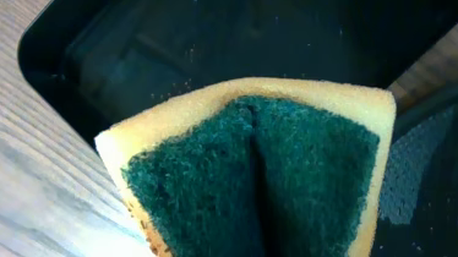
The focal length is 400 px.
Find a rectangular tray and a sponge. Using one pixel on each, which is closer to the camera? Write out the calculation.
Rectangular tray: pixel (148, 32), depth ≈ 29.0 cm
Sponge: pixel (246, 163), depth ≈ 6.9 cm
Compare the depths: 6.9 < 29.0
Closer: sponge
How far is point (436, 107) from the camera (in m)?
0.282
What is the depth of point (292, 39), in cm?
28.5
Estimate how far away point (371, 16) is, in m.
0.279
